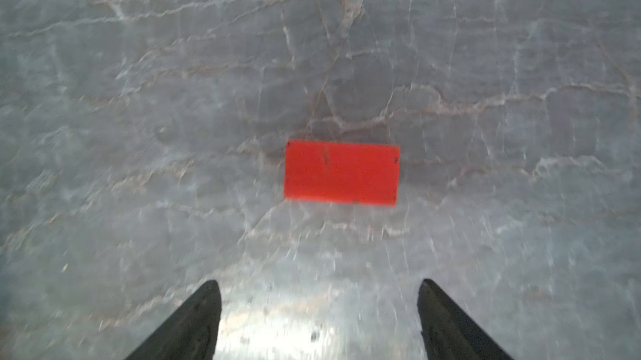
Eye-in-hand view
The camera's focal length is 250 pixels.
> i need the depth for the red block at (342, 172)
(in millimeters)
Looks like 133 millimeters.
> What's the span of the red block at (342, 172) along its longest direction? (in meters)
0.061 meters.
